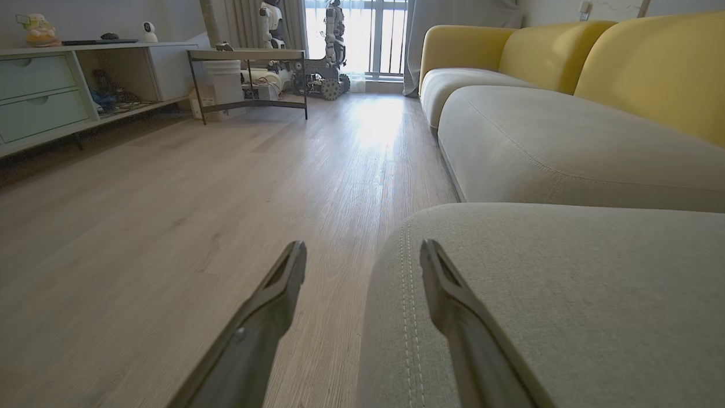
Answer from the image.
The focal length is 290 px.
What's the 3D distance the spot at pixel column 653, row 227 to the spot at pixel column 528, row 14? In centimeters, please.
Answer: Around 327cm
I'd like to know which is nearer the camera: the spot at pixel column 499, row 98 or the spot at pixel column 647, row 134.
Answer: The spot at pixel column 647, row 134
For this image, is the spot at pixel column 339, row 50 less than 500cm away from the camera? (Y/N)
Answer: Y
the spot at pixel column 296, row 11 or the spot at pixel column 653, row 227 nearer to camera
Answer: The spot at pixel column 653, row 227
Looking at this photo, what's the depth of the spot at pixel column 528, row 14? In centimeters, please.
Answer: Around 270cm
In this image, is the spot at pixel column 473, row 18 over 170cm away from the camera? (Y/N)
Answer: Y
Distance between the spot at pixel column 499, row 98 and the spot at pixel column 339, row 50 please
In centimeters, please.
Answer: Around 246cm
